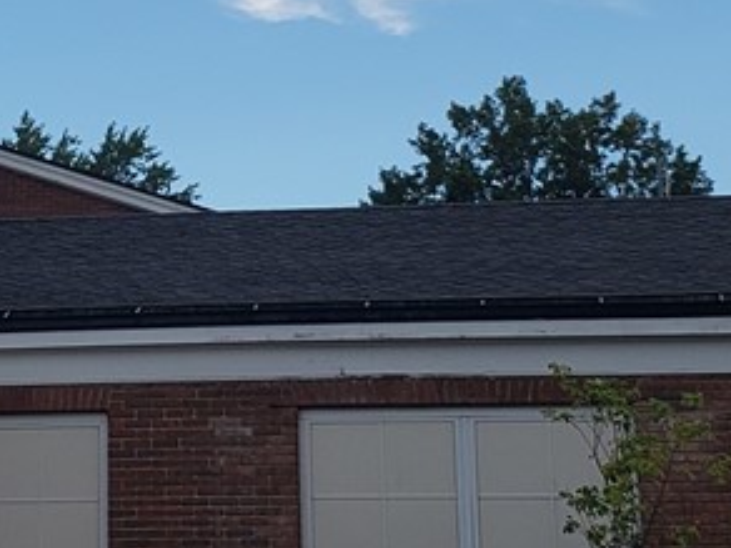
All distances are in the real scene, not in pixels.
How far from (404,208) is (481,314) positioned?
13.4 feet

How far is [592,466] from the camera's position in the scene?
650 inches

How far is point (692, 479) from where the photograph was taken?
16.3 metres

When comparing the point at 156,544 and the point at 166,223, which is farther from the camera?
the point at 166,223

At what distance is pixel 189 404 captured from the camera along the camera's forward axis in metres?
16.7

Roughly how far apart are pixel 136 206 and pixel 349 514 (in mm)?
17276

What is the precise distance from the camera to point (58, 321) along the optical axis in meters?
16.7

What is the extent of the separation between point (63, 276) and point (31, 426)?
1.60 meters

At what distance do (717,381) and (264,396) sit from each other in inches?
115

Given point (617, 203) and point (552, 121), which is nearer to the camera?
point (617, 203)

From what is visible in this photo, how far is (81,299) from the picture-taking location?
17.2m

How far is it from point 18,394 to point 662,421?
4.25 meters

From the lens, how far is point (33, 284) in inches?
702

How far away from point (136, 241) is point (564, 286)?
3.89 meters

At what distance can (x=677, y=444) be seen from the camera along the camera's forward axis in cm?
1506

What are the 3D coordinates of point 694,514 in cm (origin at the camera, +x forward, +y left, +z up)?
(1624, -206, -151)

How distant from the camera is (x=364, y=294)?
17.0 metres

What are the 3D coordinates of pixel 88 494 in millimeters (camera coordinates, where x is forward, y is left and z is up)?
(16718, 1839, -1467)

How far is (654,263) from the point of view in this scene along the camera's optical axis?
1760 centimetres

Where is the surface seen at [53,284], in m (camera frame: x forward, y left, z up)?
(17.81, 2.21, -0.07)

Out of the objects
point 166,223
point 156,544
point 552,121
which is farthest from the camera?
point 552,121

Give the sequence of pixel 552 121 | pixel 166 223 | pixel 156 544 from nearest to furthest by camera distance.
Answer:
pixel 156 544, pixel 166 223, pixel 552 121
